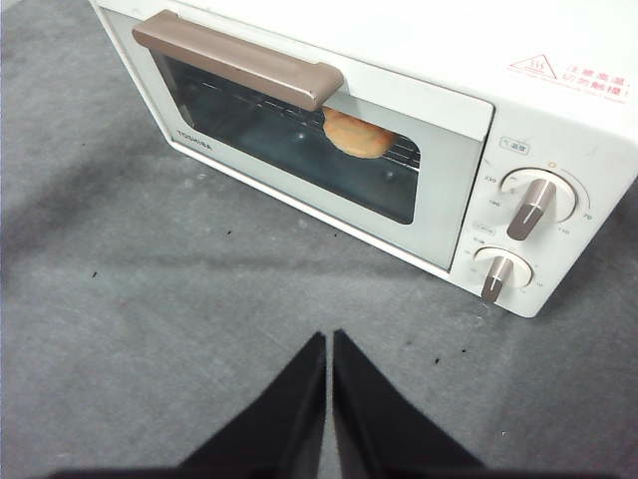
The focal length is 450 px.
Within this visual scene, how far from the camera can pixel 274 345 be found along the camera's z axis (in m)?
0.36

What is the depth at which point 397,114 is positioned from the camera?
240 mm

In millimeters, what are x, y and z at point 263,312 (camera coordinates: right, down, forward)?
(-52, 62, 371)

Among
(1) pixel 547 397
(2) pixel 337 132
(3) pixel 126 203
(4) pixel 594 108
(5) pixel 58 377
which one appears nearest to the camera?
(4) pixel 594 108

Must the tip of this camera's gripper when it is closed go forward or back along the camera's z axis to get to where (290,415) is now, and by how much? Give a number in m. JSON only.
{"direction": "back", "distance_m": 0.044}

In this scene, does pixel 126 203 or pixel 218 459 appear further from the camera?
pixel 126 203

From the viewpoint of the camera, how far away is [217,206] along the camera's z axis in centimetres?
43.3

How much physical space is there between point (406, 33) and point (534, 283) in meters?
0.17

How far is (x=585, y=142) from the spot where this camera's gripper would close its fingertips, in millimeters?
145

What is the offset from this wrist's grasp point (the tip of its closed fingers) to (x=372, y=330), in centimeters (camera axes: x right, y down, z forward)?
(3.5, 4.4, 23.2)

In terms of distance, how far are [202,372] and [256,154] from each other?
0.599 feet

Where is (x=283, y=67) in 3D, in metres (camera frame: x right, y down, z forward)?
(-0.023, -0.091, 0.240)

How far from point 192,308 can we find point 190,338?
1.03 inches

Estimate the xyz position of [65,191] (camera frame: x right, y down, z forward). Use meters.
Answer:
(-0.266, -0.048, 0.459)

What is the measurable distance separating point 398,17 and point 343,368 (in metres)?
0.20

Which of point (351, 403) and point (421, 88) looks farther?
point (421, 88)

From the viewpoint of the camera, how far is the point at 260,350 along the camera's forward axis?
355mm

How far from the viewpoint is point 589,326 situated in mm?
342

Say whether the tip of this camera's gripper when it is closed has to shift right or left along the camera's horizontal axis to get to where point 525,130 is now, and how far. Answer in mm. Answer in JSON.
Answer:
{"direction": "right", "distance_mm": 88}

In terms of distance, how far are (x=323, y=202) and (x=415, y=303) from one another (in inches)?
4.38

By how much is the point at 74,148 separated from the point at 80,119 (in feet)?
0.15

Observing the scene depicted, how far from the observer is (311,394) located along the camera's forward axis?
0.288 ft

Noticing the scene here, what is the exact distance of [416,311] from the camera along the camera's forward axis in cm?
36.0

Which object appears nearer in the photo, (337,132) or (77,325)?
(337,132)

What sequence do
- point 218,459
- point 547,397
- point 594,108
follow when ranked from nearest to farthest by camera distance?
1. point 218,459
2. point 594,108
3. point 547,397

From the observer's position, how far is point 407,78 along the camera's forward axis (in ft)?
0.71

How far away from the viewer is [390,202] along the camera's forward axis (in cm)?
31.3
